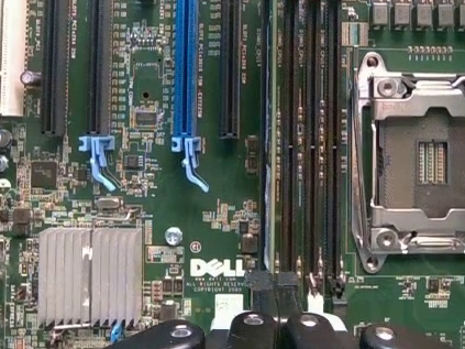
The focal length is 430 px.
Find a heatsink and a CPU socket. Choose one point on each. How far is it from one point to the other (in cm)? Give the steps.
Heatsink: pixel (90, 270), depth ≈ 19.5 cm
CPU socket: pixel (427, 141), depth ≈ 20.4 cm
Gap across the image ≈ 16.6 cm
Depth gap = 20.4 - 19.5 = 0.9 cm
Total distance = sqrt(gap across the image^2 + depth gap^2) = sqrt(16.6^2 + 0.9^2) = 16.6 cm
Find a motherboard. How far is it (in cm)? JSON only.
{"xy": [227, 77], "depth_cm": 20.1}
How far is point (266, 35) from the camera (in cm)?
20.2
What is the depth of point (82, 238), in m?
0.19
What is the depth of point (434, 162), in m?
0.20
